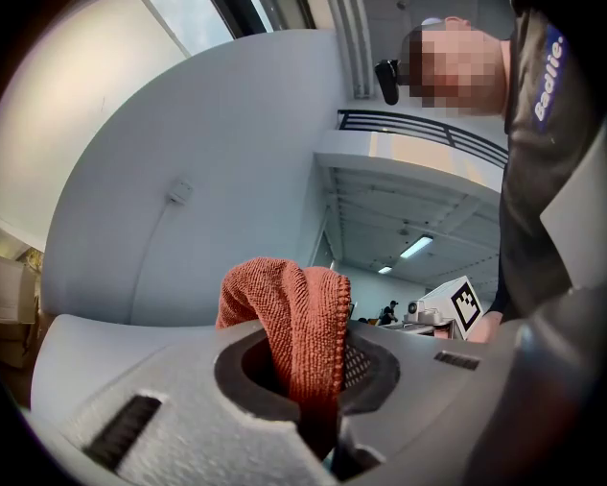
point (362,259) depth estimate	4.8 m
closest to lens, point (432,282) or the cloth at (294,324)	the cloth at (294,324)
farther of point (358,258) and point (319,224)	point (358,258)
